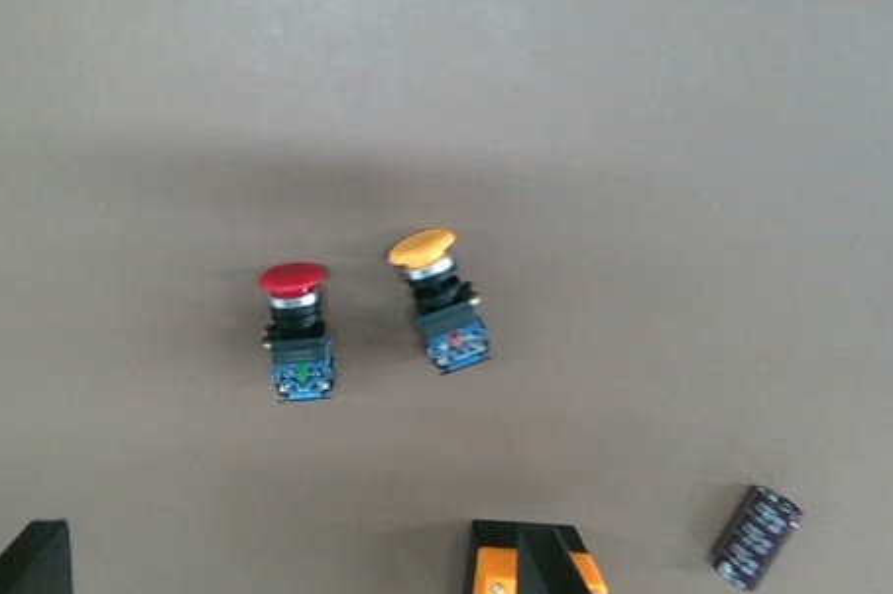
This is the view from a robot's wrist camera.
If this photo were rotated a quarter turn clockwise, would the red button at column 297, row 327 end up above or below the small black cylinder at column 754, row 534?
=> above
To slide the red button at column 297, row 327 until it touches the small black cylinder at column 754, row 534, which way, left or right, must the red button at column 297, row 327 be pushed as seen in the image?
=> right
